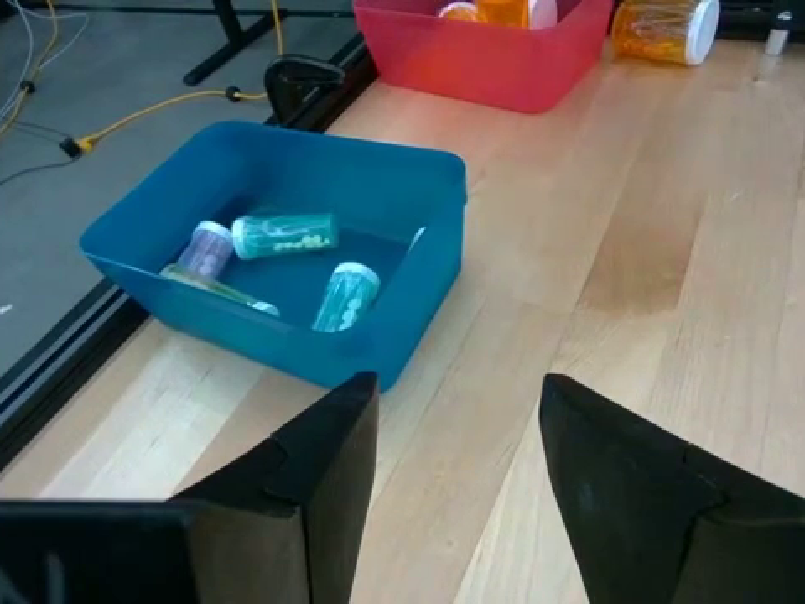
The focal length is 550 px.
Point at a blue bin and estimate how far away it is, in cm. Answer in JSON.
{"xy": [249, 168], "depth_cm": 36.5}
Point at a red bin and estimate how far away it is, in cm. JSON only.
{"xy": [510, 67], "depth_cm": 39.8}
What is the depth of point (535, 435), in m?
0.249
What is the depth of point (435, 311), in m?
0.301
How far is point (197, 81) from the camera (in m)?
2.723
